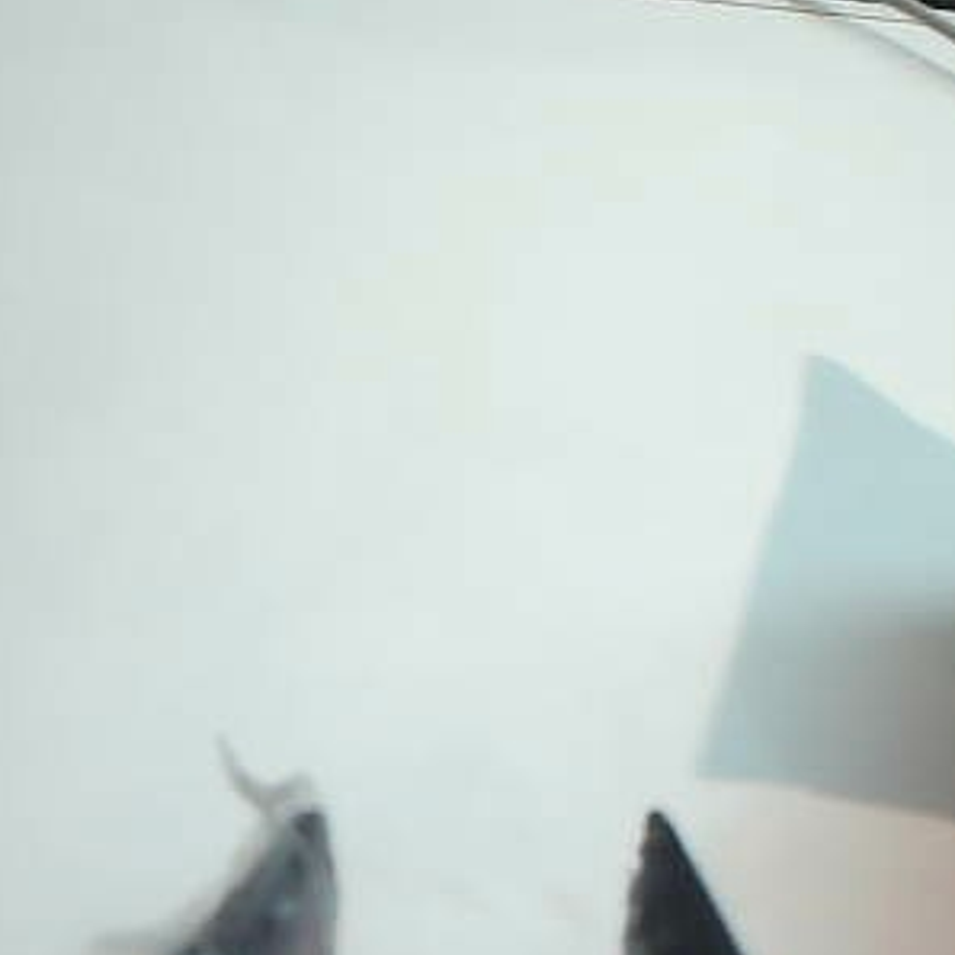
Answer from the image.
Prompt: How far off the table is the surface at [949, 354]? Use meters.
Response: 0.000 m.

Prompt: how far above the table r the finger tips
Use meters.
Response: 0.139 m.

